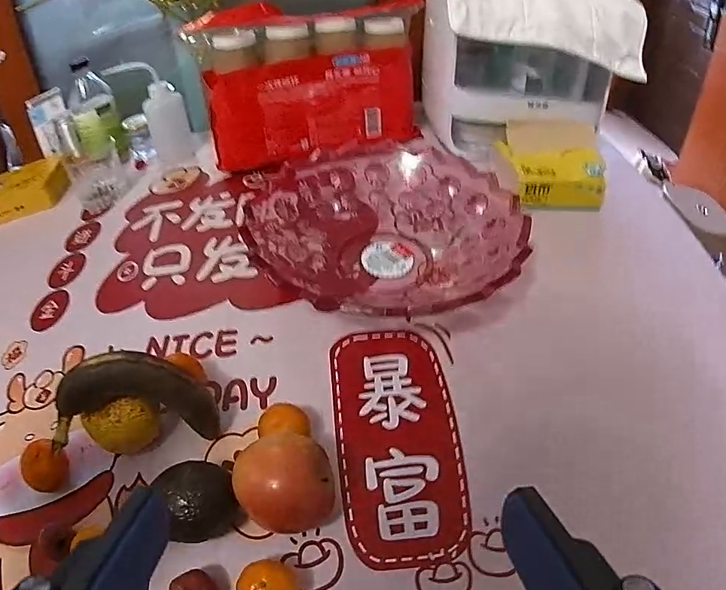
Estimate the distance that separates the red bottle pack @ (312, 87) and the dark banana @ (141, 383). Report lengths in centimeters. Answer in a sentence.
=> A straight line from the red bottle pack @ (312, 87) to the dark banana @ (141, 383) would be 42.7 centimeters long.
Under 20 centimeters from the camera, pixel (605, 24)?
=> No
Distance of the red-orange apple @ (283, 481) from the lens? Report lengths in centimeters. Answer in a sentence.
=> Measured from the camera, the red-orange apple @ (283, 481) is 25.3 centimeters away.
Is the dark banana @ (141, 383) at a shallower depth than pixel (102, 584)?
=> No
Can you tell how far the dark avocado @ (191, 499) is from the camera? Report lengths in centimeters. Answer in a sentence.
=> The distance from the camera to the dark avocado @ (191, 499) is 25.4 centimeters.
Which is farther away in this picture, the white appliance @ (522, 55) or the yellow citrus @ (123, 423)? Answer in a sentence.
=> Out of the white appliance @ (522, 55) and the yellow citrus @ (123, 423), the one further from the camera is the white appliance.
